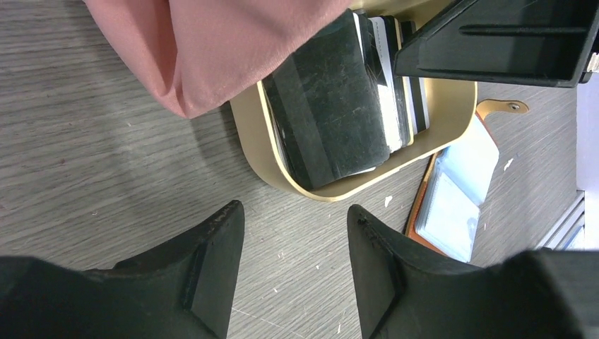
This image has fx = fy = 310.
Question: Tell me how far into the scene pixel <282, 248> sits, measured from the camera. Tell me briefly.
Answer: The camera sees pixel <282, 248> at a depth of 7.7 inches.

Question: From where this photo was taken, how far away is pixel <200, 102>? Tell me briefly.
Answer: The picture puts pixel <200, 102> at a depth of 3.3 inches.

Question: What's the camera depth reading for pixel <295, 266>? Tell me briefly.
Answer: By my estimate, pixel <295, 266> is 7.9 inches from the camera.

Question: Which has the larger distance to the camera, pixel <431, 216> or pixel <107, 255>? Answer in a sentence.
Answer: Comparing pixel <431, 216> with pixel <107, 255>, the object at greater depth is pixel <431, 216>.

Question: How far back from the lens is pixel <20, 230>? Tell me briefly.
Answer: The z-distance from the camera to pixel <20, 230> is 4.8 inches.

